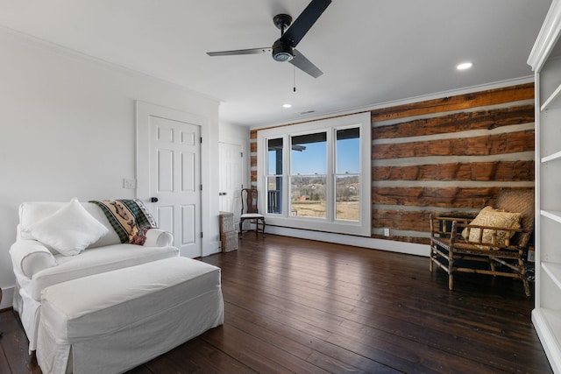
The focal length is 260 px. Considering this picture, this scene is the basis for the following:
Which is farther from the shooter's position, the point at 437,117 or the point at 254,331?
the point at 437,117

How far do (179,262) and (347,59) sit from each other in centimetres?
269

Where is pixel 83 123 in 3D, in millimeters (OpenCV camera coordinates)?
(-2166, -704, 2854)

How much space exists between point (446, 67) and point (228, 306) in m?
3.61

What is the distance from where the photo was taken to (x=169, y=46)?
264 cm

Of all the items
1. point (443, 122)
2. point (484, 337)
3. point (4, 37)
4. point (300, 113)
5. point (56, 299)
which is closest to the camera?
point (56, 299)

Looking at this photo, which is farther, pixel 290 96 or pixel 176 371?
pixel 290 96

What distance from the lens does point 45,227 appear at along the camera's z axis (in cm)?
217

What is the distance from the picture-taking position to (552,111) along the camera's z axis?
1995 mm

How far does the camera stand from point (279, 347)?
71.8 inches

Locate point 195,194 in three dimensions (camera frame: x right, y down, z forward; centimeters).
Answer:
(-131, 12, 397)

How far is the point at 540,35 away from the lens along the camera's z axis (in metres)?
1.80

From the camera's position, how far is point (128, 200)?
2986 millimetres

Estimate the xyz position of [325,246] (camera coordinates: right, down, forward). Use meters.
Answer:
(0.84, 1.10, 4.80)

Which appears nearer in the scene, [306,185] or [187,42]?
[187,42]

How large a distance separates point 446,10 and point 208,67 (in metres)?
2.42

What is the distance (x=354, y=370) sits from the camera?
1601mm

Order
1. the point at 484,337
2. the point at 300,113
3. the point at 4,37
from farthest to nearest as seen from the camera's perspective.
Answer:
the point at 300,113 > the point at 4,37 > the point at 484,337

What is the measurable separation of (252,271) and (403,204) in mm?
2692

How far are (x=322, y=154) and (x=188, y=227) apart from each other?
2920mm

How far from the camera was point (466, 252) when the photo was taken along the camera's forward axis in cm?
279

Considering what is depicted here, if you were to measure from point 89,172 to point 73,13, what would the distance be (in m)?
1.55

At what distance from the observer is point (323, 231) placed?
16.9 feet
